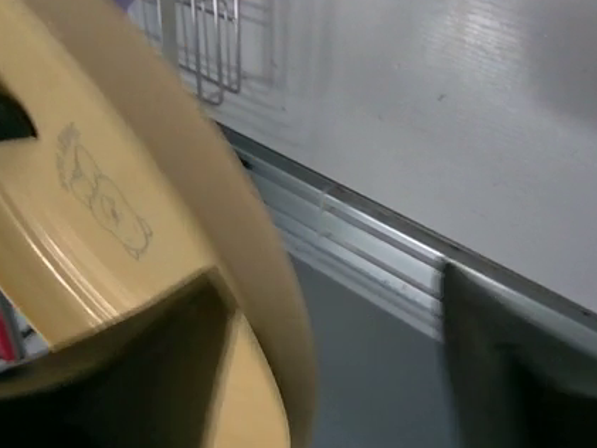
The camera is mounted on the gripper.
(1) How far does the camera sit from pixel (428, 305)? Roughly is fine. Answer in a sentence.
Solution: The camera sees pixel (428, 305) at a depth of 479 millimetres.
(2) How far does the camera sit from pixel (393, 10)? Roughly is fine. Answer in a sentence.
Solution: The camera sees pixel (393, 10) at a depth of 384 millimetres.
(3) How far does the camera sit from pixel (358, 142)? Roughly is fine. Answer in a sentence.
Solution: The camera sees pixel (358, 142) at a depth of 458 millimetres.
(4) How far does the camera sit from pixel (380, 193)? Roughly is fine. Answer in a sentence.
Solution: The camera sees pixel (380, 193) at a depth of 466 millimetres.
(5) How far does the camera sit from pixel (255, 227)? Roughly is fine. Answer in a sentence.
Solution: The camera sees pixel (255, 227) at a depth of 117 millimetres.
